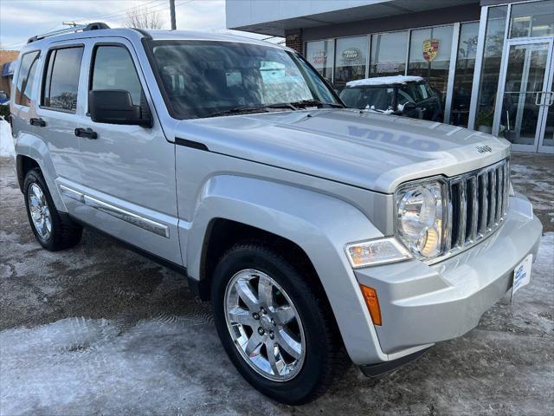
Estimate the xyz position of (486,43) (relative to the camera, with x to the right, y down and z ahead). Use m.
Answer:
(4.82, -3.76, 10.32)

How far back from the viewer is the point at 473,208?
221 centimetres

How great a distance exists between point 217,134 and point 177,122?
0.35 metres

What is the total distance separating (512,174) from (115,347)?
7352 mm

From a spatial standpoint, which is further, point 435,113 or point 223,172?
point 435,113

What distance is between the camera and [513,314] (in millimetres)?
3260

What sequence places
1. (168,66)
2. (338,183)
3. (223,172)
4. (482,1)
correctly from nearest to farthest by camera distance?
(338,183)
(223,172)
(168,66)
(482,1)

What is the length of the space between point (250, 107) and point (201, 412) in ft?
5.97

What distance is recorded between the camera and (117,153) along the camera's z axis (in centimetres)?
303

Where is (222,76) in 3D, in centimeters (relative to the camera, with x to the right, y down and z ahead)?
(-37, -87, 299)

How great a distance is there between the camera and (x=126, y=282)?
3.85 meters

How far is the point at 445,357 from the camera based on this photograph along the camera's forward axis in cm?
276

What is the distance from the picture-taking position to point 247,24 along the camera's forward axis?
46.8 ft

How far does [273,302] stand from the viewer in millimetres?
2279

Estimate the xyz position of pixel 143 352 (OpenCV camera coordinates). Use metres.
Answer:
(-0.84, 0.90, 2.82)

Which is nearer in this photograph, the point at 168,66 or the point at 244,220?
the point at 244,220

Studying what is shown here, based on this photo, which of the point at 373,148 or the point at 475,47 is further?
the point at 475,47

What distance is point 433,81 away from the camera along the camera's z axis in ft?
41.3

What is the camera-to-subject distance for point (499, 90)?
33.6ft

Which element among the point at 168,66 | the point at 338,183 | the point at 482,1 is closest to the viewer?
the point at 338,183

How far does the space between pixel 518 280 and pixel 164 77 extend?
91.6 inches

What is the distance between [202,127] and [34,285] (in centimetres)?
239

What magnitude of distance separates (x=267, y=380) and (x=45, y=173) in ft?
9.58
